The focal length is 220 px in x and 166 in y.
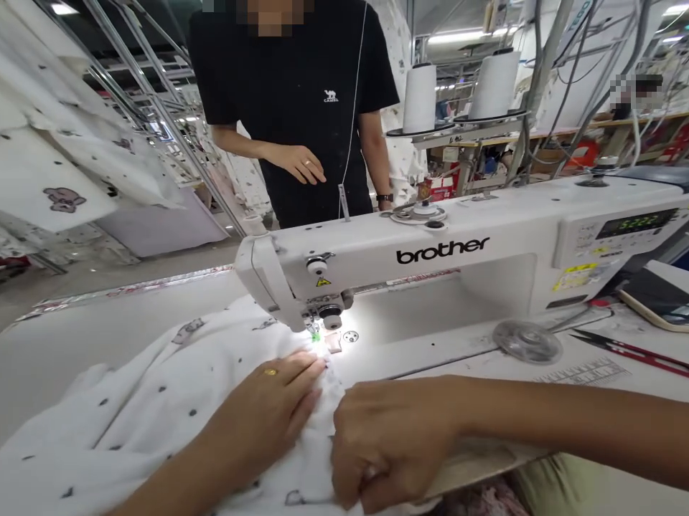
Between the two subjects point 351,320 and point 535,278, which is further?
point 351,320

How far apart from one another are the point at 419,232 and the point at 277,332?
27.0cm

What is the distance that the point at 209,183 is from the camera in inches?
82.33

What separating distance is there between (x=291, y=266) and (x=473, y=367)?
0.272m

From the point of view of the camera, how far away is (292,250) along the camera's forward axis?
0.192 meters

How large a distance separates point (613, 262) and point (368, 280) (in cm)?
31.3

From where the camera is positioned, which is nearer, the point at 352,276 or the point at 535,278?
the point at 352,276

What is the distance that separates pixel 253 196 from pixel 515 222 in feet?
7.265

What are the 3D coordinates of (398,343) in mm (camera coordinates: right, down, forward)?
(76, 158, 311)

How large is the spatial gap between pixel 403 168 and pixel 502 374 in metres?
0.853

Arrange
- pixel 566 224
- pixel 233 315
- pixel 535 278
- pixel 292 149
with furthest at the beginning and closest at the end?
1. pixel 292 149
2. pixel 233 315
3. pixel 535 278
4. pixel 566 224

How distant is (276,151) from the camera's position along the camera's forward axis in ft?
1.731

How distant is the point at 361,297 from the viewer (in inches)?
15.96

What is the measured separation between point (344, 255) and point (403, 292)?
250 mm

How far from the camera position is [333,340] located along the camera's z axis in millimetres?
327

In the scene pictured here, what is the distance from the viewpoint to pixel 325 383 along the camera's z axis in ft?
0.870

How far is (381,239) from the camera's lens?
0.194m

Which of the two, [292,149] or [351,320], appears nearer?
[351,320]

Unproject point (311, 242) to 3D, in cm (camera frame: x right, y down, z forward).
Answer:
(-2.9, -1.9, 20.1)

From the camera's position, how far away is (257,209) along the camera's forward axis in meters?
2.250

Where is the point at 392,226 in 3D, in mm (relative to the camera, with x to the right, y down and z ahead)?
(45, -39, 208)

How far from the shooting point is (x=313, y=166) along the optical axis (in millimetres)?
524

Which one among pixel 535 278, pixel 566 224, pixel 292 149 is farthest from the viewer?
pixel 292 149
